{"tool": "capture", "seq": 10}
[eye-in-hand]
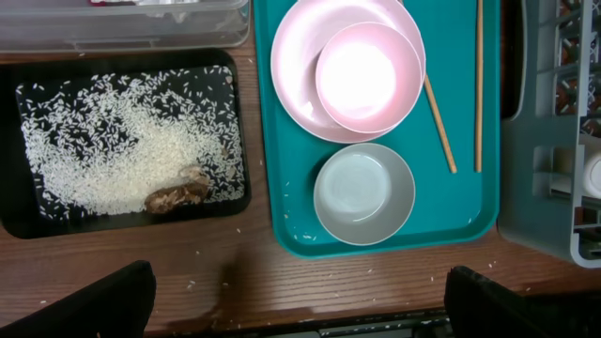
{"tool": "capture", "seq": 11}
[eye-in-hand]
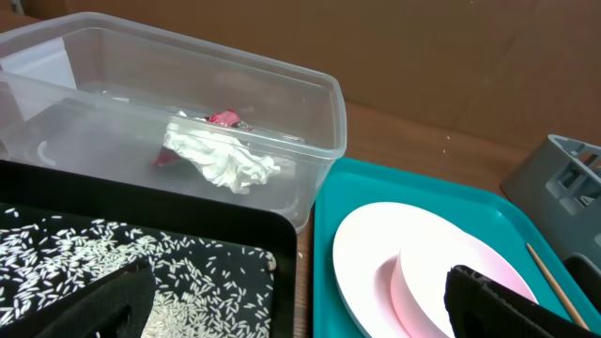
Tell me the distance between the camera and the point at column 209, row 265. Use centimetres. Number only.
25.7

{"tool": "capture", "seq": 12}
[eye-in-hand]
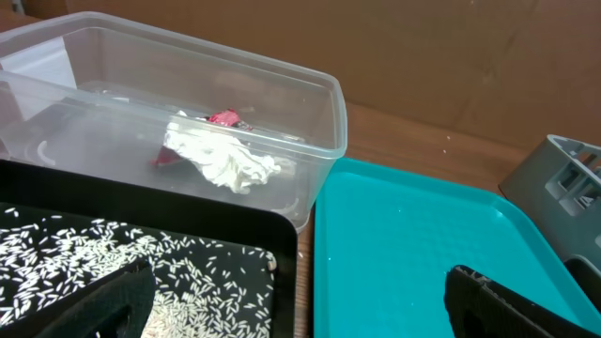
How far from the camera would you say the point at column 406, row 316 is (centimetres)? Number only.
26.8

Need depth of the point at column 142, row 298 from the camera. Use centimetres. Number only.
8.8

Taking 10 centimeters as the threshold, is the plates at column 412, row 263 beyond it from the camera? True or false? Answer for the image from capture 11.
True.

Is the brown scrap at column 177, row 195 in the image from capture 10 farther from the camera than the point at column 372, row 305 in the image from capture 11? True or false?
True.

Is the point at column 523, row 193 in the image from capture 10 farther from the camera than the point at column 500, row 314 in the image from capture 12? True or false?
True.

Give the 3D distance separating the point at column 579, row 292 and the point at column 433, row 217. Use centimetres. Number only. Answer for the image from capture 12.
16.5

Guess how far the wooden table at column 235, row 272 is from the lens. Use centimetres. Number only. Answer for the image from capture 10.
39.9

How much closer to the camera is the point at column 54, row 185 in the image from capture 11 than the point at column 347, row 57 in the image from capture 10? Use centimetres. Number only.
12.2

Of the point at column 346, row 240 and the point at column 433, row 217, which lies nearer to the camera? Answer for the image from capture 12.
point at column 346, row 240

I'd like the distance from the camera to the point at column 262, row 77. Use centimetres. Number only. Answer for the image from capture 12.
39.0

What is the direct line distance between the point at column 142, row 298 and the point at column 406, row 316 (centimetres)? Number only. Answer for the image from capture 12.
24.5

